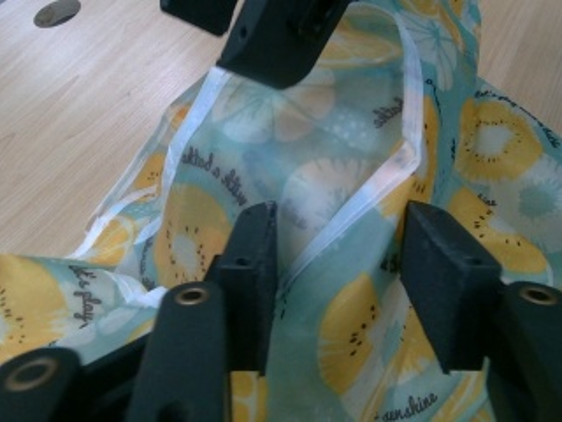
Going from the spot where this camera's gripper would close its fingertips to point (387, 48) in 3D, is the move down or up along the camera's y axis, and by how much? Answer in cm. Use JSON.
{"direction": "up", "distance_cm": 5.6}

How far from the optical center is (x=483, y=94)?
7.68 inches

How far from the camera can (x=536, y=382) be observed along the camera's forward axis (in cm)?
5.1

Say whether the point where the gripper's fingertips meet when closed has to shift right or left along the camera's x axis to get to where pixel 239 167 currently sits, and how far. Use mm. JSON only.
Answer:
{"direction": "left", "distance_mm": 26}

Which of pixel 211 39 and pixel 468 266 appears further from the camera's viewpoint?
pixel 211 39

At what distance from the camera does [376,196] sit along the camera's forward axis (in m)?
0.089

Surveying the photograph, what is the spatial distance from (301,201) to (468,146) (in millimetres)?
130

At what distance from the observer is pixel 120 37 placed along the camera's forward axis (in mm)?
360

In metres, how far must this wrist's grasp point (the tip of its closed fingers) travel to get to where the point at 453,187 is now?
0.085

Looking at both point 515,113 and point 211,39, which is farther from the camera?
point 211,39

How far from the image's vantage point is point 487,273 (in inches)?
2.63

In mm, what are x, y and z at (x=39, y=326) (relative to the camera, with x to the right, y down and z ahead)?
(-66, 32, 108)

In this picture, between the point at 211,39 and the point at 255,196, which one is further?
the point at 211,39

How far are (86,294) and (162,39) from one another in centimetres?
29.7

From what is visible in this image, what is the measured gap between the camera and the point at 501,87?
0.804 feet

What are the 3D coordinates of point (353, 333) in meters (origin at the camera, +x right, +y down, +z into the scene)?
(0.017, 0.029, 0.089)

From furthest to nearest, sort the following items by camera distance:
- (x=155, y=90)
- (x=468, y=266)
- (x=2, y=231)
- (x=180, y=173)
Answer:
(x=155, y=90), (x=2, y=231), (x=180, y=173), (x=468, y=266)

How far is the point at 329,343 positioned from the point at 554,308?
4.6cm

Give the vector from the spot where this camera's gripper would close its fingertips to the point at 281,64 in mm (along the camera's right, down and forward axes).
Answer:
(-15, -52, 2)

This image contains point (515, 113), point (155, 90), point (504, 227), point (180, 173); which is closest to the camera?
point (180, 173)

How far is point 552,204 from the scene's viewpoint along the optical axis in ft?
0.534

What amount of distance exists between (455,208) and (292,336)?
0.109 metres

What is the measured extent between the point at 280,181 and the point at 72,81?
1.035 feet

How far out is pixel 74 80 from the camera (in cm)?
33.7

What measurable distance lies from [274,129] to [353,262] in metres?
0.053

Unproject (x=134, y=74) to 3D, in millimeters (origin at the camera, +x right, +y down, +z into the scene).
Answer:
(-123, -115, 327)

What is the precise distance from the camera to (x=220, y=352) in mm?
55
